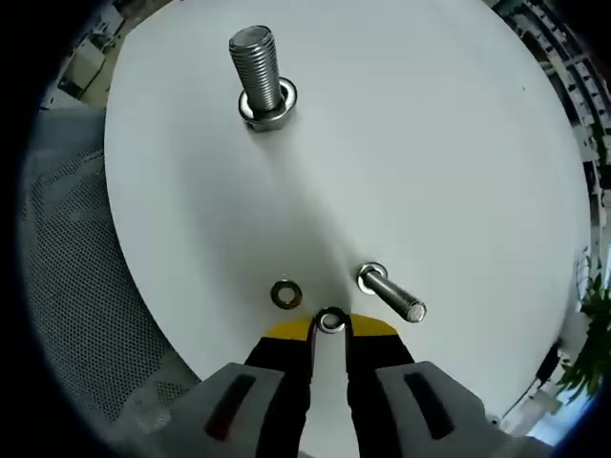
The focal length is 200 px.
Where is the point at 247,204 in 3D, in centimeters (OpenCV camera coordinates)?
(-4.4, -1.5, 11.8)

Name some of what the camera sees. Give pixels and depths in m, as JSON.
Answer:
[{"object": "large threaded stud", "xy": [258, 69], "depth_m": 0.065}, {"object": "small washer", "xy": [330, 319], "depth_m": 0.121}, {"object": "white table", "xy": [420, 143], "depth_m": 0.127}, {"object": "smaller stud", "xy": [391, 294], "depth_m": 0.077}]

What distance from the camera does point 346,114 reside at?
12.2 centimetres

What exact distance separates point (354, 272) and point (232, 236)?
0.261 feet

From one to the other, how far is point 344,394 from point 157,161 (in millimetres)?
239

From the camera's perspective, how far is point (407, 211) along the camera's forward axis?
0.416ft

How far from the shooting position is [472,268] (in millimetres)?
134

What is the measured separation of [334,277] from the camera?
0.404ft

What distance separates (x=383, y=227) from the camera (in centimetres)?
12.5

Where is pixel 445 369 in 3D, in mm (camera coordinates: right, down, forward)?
(127, 142, 136)

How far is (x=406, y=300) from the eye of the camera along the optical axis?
0.067 metres

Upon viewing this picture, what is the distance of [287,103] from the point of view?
0.336 ft

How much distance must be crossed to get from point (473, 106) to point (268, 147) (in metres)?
0.204

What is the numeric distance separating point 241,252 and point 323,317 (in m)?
0.066

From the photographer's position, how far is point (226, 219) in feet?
0.382
